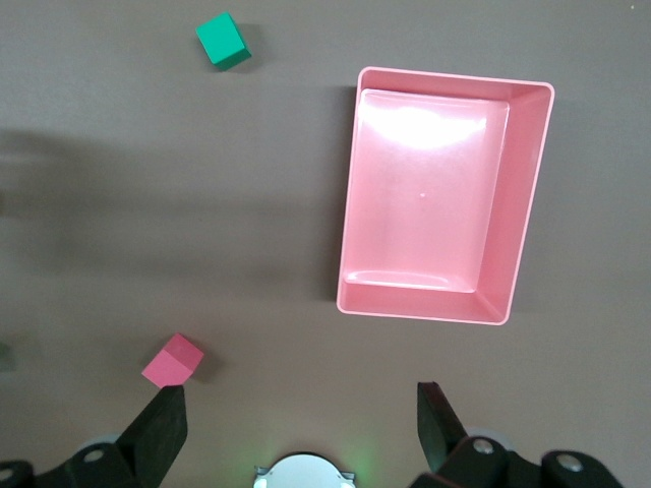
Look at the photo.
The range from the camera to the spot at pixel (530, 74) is 56cm.
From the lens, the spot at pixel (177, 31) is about 55cm away.
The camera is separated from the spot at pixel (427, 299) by 61cm.
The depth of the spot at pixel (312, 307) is 65cm.
